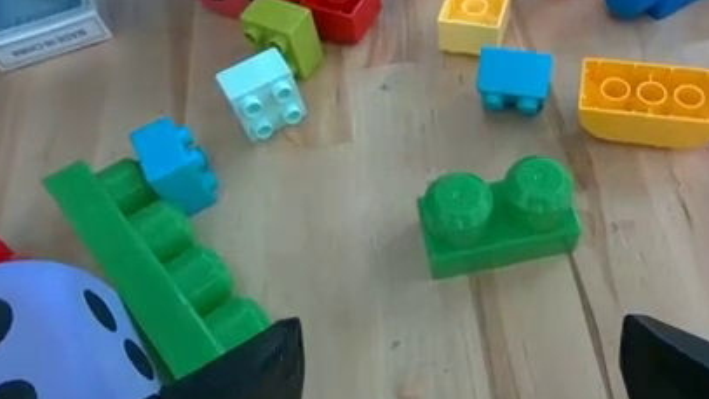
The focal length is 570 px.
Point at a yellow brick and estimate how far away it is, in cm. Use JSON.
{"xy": [654, 100], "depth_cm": 25.4}
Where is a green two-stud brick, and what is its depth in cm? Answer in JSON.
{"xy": [499, 216], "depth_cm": 22.6}
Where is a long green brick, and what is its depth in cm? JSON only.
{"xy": [155, 274], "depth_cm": 22.0}
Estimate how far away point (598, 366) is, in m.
0.221
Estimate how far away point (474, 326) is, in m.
0.233
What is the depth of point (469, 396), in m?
0.220
